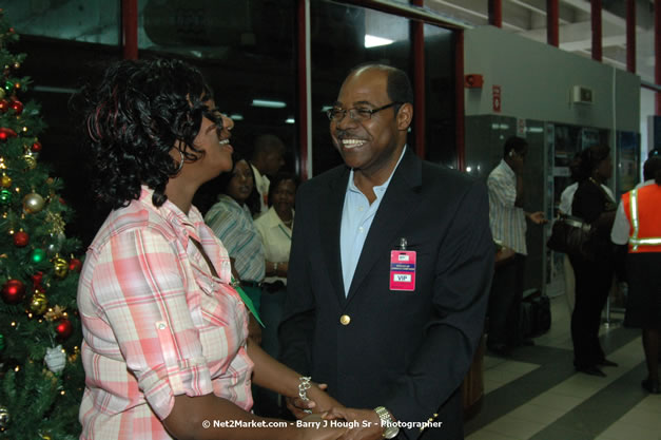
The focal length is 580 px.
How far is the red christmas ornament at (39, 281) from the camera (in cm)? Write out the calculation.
Edges: (38, 271), (40, 292)
Real size ≈ 8.6 cm
Apparent size = √((40 - 38)² + (292 - 271)²) = 21 px
Depth = focal length · real size / apparent size = 580 · 8.6 / 21 = 237.5 cm
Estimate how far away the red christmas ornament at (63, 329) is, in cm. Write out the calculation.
Edges: (63, 318), (63, 338)
Real size ≈ 8.4 cm
Apparent size = 338 - 318 = 20 px
Depth = focal length · real size / apparent size = 580 · 8.4 / 20 = 243.6 cm
